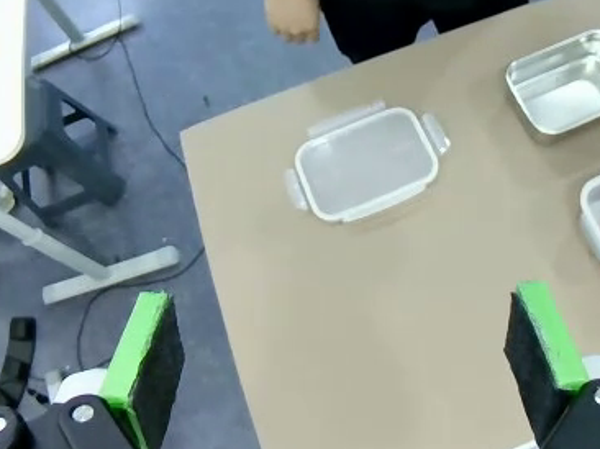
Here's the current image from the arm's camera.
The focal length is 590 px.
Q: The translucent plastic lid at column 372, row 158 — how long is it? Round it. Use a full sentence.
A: Lengthwise, the translucent plastic lid at column 372, row 158 comes in at around 23 cm.
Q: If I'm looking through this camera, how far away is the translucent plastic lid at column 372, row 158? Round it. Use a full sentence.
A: The range from the camera to the translucent plastic lid at column 372, row 158 is 84 cm.
